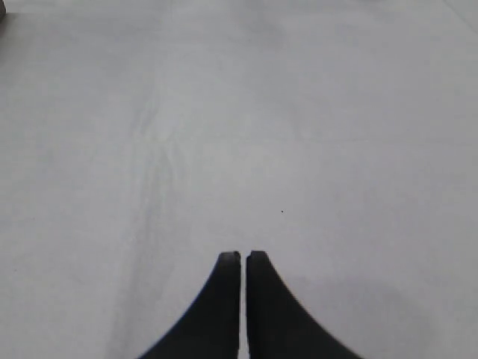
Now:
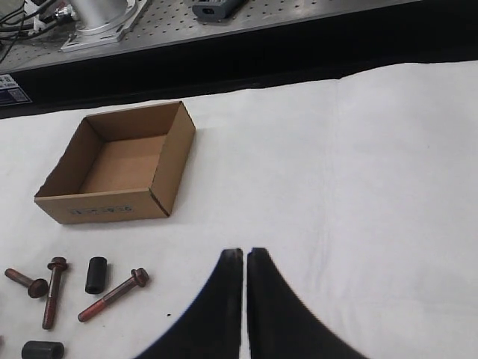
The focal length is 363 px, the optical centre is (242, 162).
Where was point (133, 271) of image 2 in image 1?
out of view
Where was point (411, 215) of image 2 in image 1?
[232, 79]
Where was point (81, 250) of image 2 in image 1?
out of view
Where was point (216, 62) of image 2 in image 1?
out of view
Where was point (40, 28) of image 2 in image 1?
out of view
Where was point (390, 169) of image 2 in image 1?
[217, 50]
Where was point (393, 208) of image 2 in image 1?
[218, 75]
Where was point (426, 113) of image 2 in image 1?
[249, 16]
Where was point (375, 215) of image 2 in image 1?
[201, 80]
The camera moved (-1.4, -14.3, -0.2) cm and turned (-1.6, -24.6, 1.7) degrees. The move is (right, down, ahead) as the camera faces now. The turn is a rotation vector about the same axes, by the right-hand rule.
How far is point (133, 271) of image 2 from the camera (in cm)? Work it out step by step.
Same point in image 1: out of view, so can't triangulate
Estimated depth ≈ 36.3 cm
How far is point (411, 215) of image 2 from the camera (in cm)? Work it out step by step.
Same point in image 1: (232, 79)
Lens distortion: small
Without the rotation = (232, 79) rotated by (1.6, 24.6, -1.7) degrees = (394, 58)
Parallax in y = 58 − 215 = -157 px
Pixels from centre = 58 − 162 = -104 px
Depth = (focal length × move down − pixels from centre × move ahead) / parallax = (363 × (-14.3) − (-104) × (-0.2)) / (-157) = (-5190.9 − 20.8) / (-157) = -5211.7 / (-157) = 33.2 cm
